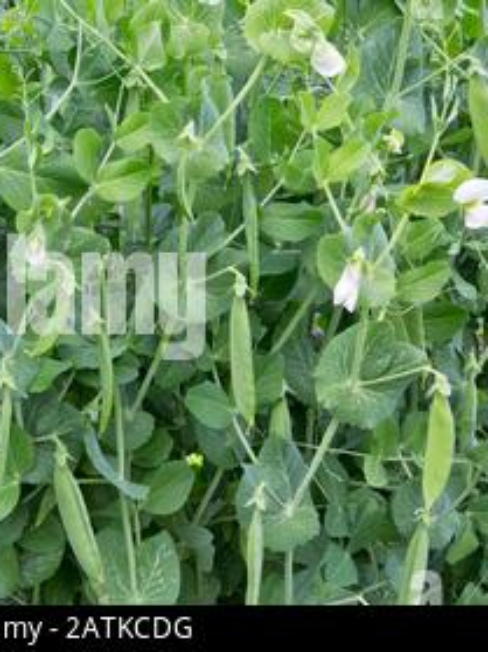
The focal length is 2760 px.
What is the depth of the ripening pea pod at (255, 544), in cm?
128.4
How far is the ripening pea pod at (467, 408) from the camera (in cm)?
136.3
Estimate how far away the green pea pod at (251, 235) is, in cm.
128.4
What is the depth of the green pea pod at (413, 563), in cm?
131.2
